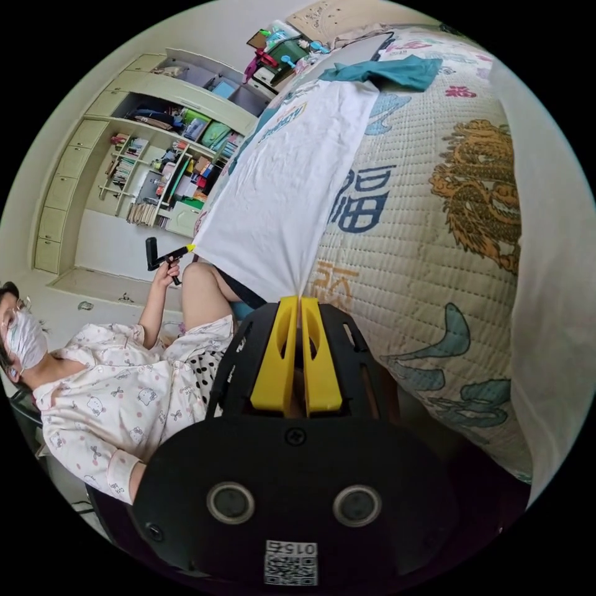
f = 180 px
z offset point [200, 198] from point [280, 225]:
324.7 centimetres
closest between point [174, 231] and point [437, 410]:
point [437, 410]
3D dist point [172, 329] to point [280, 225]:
250.0 centimetres
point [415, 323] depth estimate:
18.2 centimetres
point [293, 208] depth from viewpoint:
34.9 centimetres
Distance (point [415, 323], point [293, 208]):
31.9 centimetres
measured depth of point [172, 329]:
211.7 centimetres
